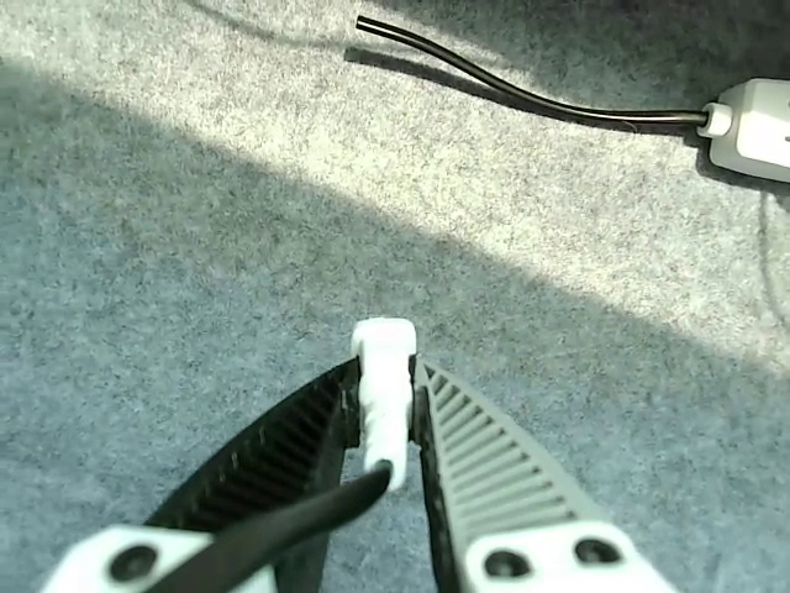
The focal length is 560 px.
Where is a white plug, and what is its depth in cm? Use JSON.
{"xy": [382, 402], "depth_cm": 12.0}
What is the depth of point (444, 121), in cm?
19.3
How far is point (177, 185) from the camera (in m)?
0.184
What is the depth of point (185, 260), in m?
0.185
